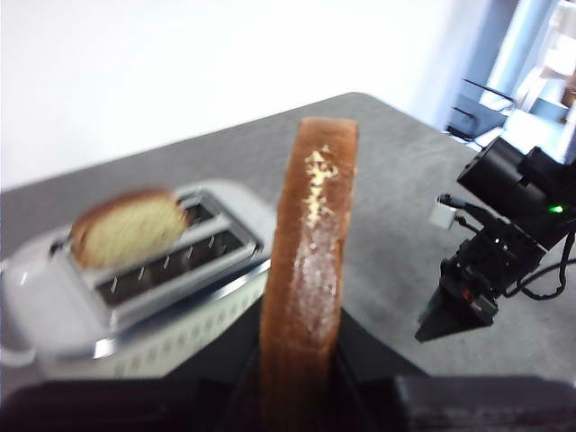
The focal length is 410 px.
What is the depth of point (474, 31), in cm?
147.1
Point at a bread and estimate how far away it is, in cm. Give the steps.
Location: (137, 224)
Edges: (114, 199), (140, 259)
Size in the image = √((140 − 114)² + (259 − 199)²) = 65 px
True size ≈ 6.2 cm
Depth = focal length × true size ÷ size in the image = 410 × 6.2 ÷ 65 = 39.1 cm
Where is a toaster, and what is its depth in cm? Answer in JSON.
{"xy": [129, 321], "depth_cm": 33.1}
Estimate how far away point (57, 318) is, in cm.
32.6
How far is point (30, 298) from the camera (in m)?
0.338
